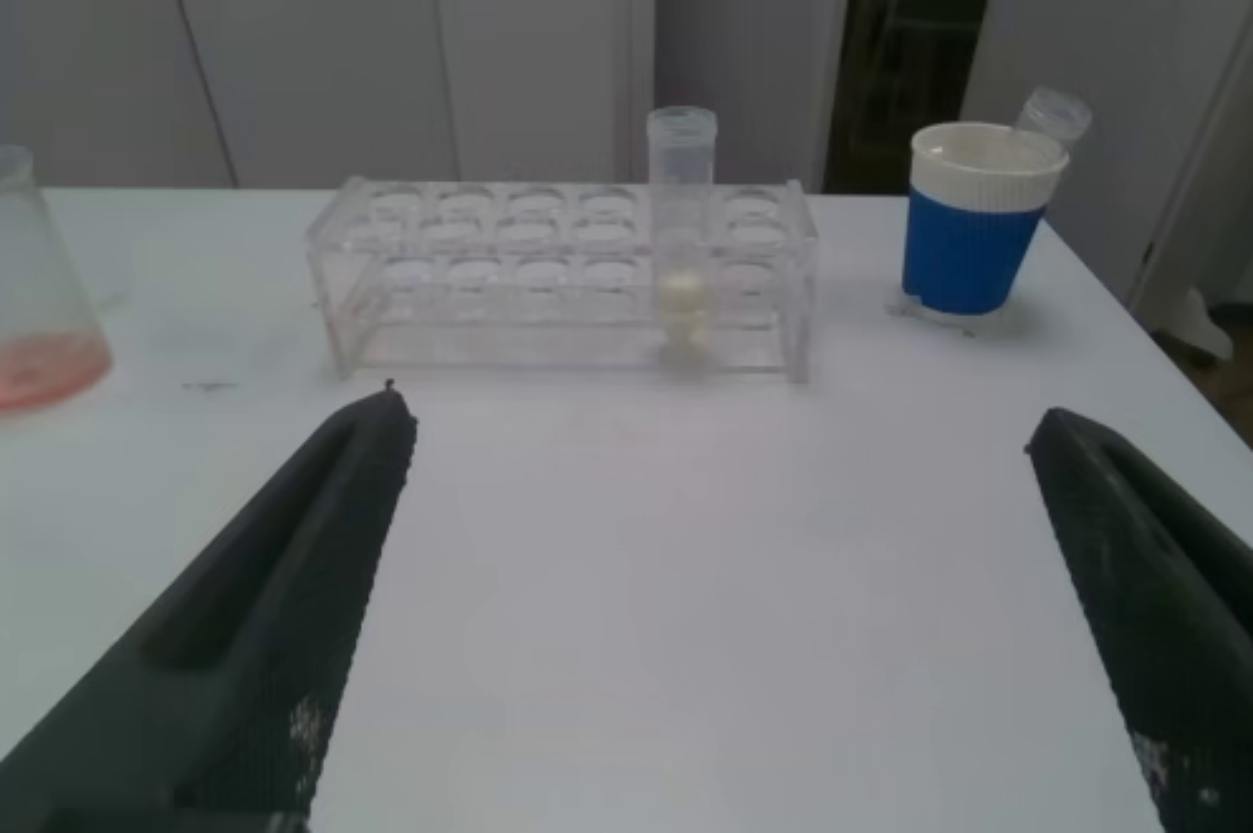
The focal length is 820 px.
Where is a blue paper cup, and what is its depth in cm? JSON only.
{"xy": [953, 238], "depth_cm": 42.3}
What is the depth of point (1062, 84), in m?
1.39
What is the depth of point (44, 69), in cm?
117.9
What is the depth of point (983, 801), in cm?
24.4
